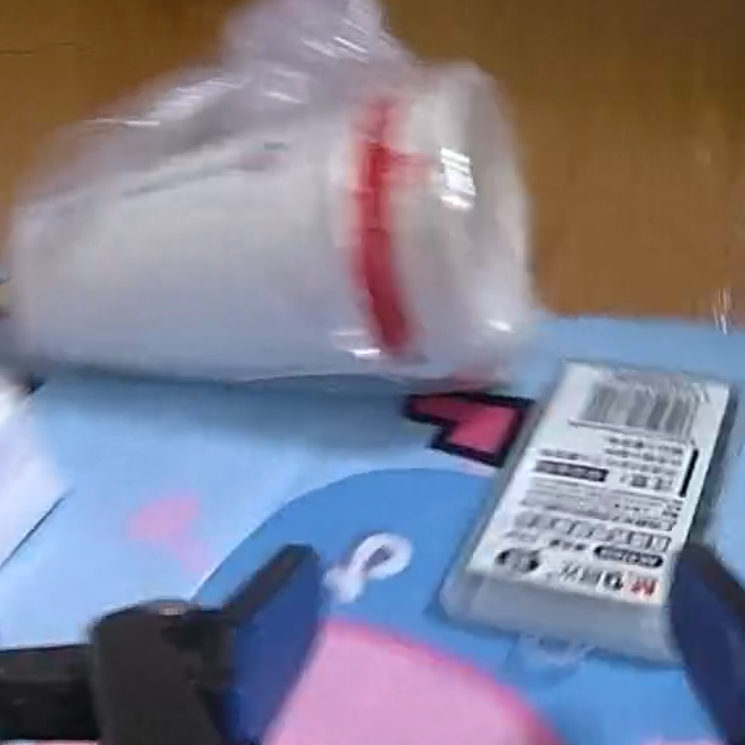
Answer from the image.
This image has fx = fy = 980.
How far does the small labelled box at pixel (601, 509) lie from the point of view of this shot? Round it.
About 9 in
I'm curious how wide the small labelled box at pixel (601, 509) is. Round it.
About 2 in
